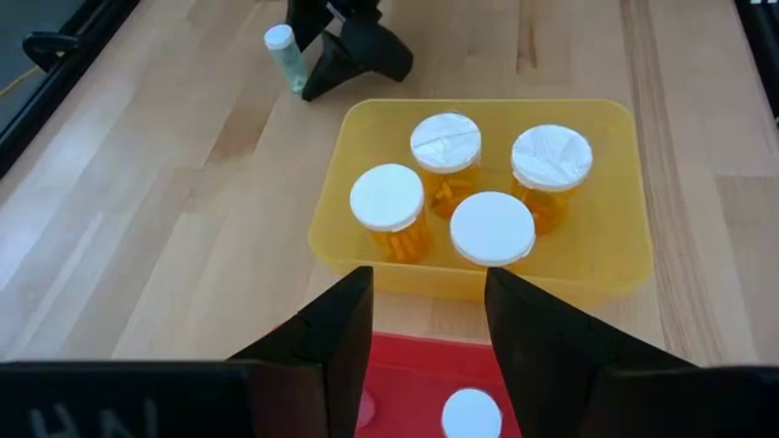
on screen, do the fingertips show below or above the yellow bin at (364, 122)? below
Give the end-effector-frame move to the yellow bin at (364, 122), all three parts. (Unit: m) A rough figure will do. left: 0.03 meters, up: 0.03 meters, forward: 0.20 meters
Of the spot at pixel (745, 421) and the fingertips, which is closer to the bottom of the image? the spot at pixel (745, 421)
